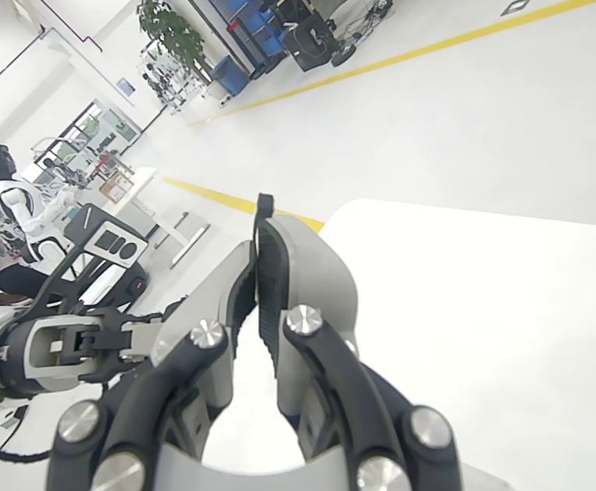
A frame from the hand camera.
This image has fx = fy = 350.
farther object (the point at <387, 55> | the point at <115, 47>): The point at <115, 47>
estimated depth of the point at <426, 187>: 1.62 m
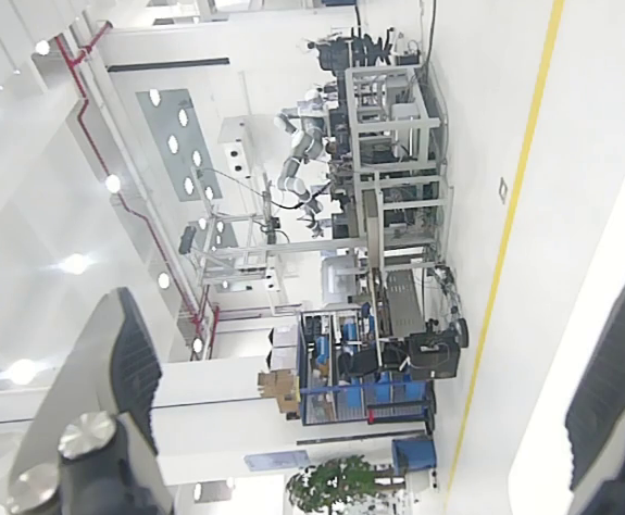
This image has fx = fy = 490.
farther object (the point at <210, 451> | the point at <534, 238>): The point at <210, 451>
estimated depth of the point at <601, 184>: 1.66 m
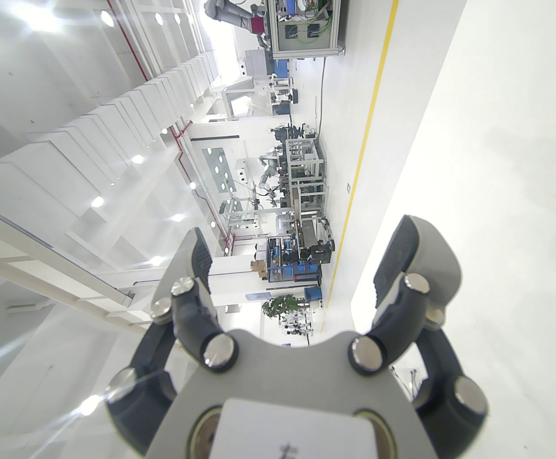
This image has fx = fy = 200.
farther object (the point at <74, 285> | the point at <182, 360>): The point at <182, 360>
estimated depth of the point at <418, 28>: 1.23 m
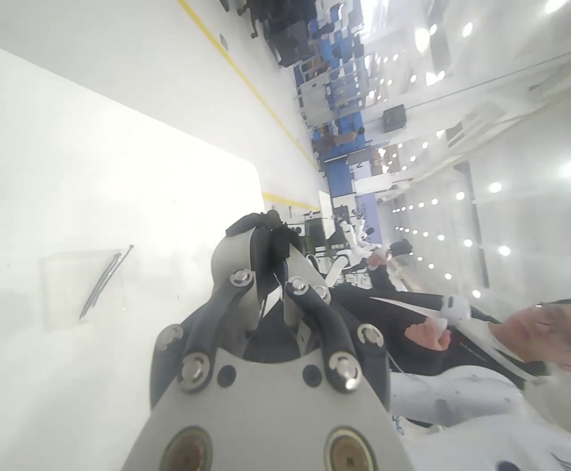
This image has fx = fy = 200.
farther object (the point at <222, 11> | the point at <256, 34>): The point at <256, 34>
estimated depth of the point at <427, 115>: 5.97 m
